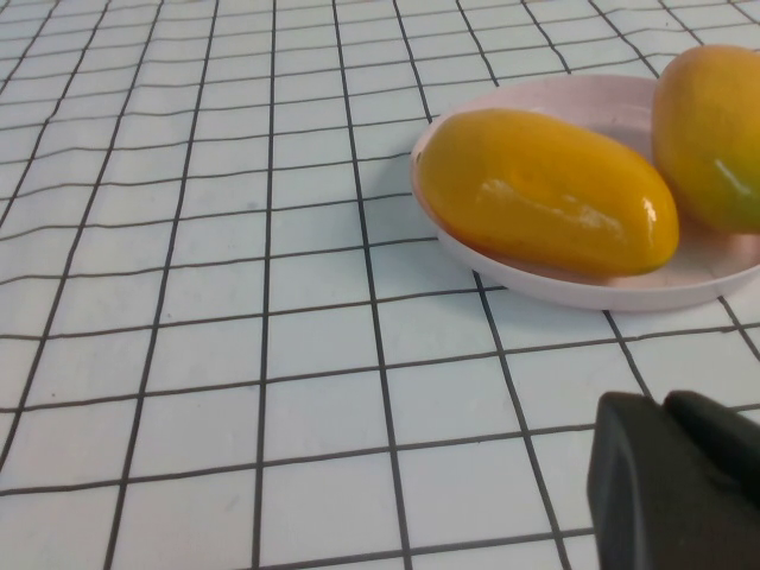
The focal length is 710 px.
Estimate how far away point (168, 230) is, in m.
0.368
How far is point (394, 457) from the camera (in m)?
0.254
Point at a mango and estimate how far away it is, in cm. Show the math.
Pixel: (526, 187)
Opposite edges: (418, 161), (677, 221)
Size in the image = √((677 − 418)² + (221 − 161)²) = 266 px
True size ≈ 11.5 cm
Depth = focal length × true size / size in the image = 710 × 11.5 / 266 = 30.7 cm
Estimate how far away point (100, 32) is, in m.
0.577
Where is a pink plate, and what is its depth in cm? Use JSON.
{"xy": [710, 266], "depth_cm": 31.1}
